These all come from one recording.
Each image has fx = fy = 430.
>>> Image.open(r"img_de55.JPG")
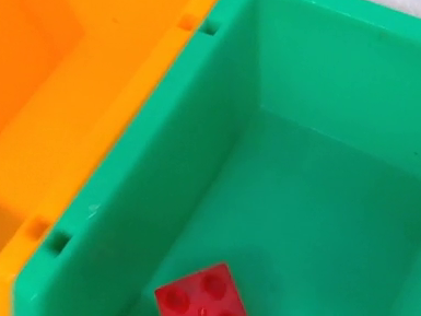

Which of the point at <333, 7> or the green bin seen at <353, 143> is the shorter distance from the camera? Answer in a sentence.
For the point at <333, 7> versus the green bin seen at <353, 143>, closer to the camera is the point at <333, 7>.
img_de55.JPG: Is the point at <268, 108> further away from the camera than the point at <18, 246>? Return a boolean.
true
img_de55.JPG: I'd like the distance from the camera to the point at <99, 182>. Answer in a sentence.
The estimated depth of the point at <99, 182> from the camera is 13.2 centimeters.
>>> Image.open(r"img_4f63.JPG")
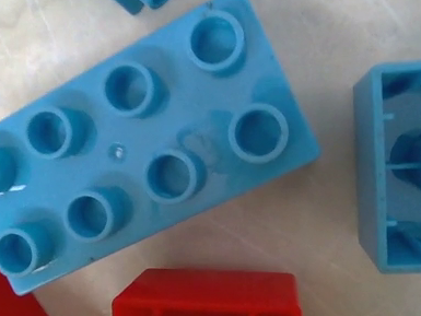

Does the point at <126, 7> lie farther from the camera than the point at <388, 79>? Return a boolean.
true
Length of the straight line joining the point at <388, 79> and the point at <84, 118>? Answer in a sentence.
The vector from the point at <388, 79> to the point at <84, 118> has a length of 5.1 centimeters.
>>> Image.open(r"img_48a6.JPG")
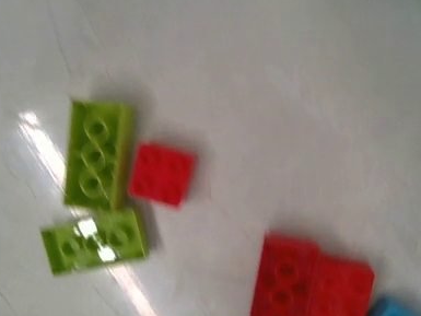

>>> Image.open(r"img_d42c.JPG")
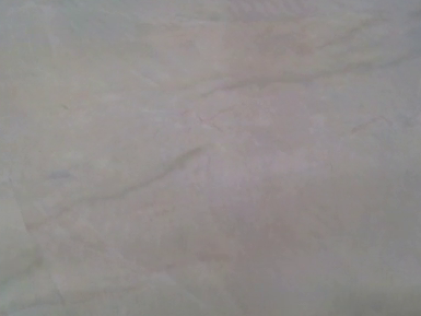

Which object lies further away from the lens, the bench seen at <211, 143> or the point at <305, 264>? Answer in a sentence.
Checking the bench seen at <211, 143> against the point at <305, 264>, the farther from the camera turns out to be the bench seen at <211, 143>.
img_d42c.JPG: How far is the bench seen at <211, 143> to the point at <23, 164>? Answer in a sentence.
Measured in 3D, the distance from the bench seen at <211, 143> to the point at <23, 164> is 10.3 centimeters.
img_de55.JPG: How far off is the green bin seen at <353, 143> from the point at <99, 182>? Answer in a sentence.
As the crow flies, the point at <99, 182> to the green bin seen at <353, 143> is 12.7 centimeters.
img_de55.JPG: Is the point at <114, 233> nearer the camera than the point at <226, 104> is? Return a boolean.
true
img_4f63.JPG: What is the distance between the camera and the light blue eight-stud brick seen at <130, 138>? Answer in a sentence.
Along the camera's viewing axis, the light blue eight-stud brick seen at <130, 138> is 7.5 centimeters out.
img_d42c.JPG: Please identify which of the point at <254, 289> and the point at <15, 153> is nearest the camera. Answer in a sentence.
Comparing how far the point at <254, 289> and the point at <15, 153> are from the camera, the nearer is the point at <254, 289>.
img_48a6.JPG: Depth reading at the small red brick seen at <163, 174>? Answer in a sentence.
Measured from the camera, the small red brick seen at <163, 174> is 24.4 centimeters away.
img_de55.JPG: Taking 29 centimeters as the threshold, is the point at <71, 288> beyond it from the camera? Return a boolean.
false
